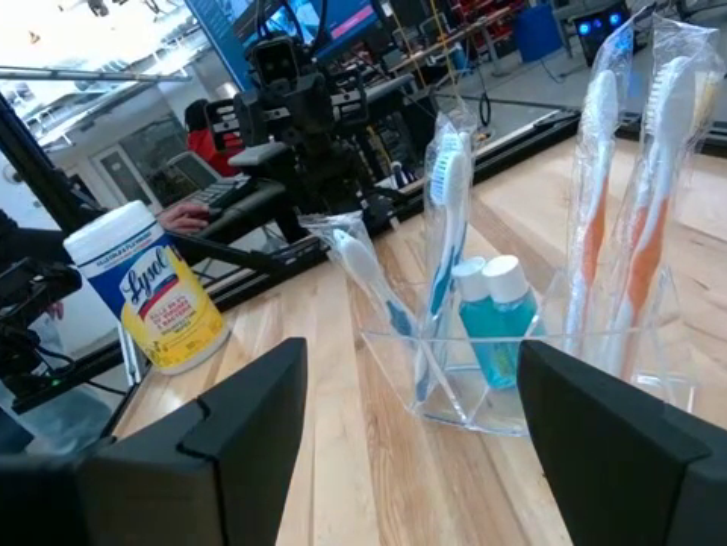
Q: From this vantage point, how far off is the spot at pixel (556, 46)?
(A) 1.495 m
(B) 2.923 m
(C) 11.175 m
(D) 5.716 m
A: D
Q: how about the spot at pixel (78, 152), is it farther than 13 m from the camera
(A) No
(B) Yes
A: A
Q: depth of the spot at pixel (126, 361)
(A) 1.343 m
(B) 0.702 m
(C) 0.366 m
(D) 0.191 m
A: B
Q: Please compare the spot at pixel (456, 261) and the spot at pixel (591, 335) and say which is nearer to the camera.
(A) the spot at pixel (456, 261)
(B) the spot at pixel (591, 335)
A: B
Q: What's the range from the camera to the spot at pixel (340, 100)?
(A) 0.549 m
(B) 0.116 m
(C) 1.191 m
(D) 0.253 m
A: A
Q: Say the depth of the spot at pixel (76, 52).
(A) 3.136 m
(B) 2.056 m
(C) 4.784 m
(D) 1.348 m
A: C
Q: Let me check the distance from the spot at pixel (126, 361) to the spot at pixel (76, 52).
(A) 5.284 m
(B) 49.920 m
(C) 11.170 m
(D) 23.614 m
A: A
